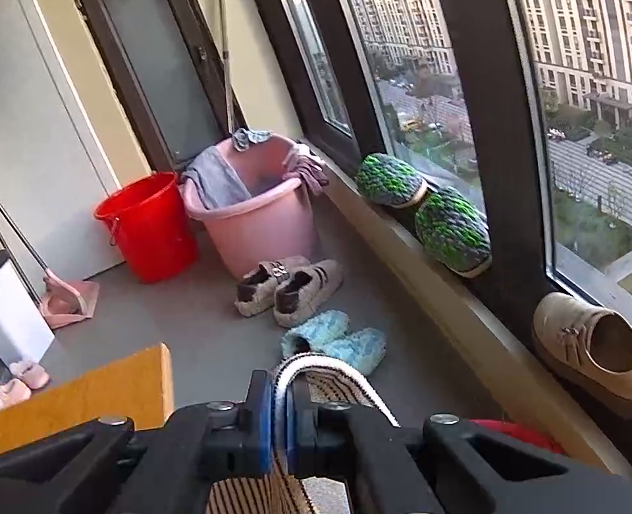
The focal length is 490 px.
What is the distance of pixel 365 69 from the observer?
1172 mm

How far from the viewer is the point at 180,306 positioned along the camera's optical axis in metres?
1.535

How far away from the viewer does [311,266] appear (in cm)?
136.1

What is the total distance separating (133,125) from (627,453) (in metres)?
1.883

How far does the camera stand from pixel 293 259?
4.699 ft

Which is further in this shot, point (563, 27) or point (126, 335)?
point (126, 335)

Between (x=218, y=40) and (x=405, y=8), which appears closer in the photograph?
(x=405, y=8)

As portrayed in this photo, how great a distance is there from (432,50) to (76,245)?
1641 mm

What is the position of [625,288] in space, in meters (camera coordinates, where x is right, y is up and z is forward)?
(0.426, -0.041, 0.574)

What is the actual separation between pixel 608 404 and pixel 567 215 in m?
0.271

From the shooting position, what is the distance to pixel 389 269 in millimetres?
1287

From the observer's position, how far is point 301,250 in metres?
1.504

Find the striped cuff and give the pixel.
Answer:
[322, 381]

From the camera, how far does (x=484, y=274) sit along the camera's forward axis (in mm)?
842

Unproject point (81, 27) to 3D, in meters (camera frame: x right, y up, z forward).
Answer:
(-0.877, 0.889, 1.575)

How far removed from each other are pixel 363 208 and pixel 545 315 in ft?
2.442

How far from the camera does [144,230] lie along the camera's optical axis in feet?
5.326

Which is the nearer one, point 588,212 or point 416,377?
point 588,212
